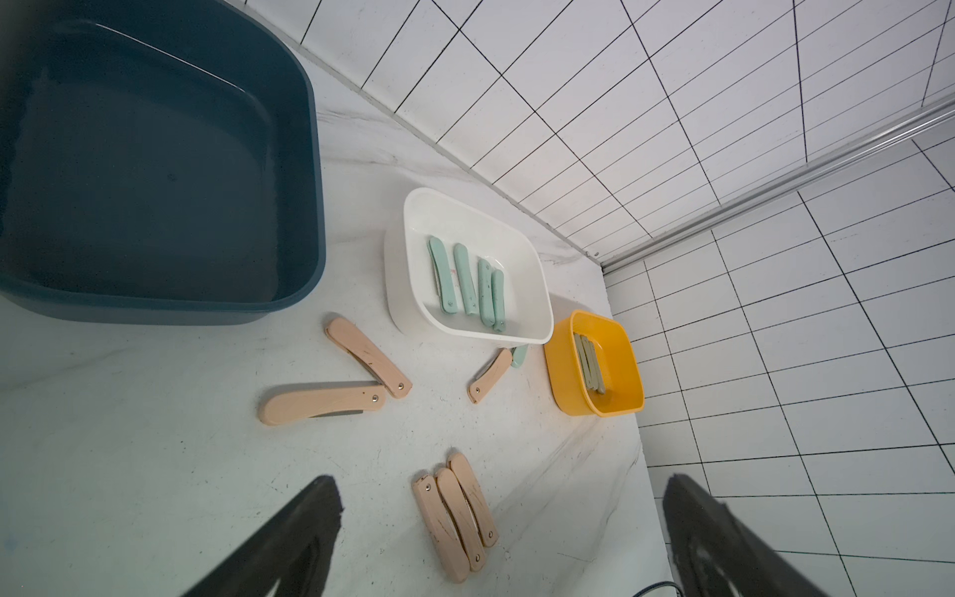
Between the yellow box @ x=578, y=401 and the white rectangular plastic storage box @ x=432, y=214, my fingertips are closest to the white rectangular plastic storage box.
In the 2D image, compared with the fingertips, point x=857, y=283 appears higher.
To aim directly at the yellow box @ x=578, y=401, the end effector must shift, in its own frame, down.
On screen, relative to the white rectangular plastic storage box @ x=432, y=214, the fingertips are lower.
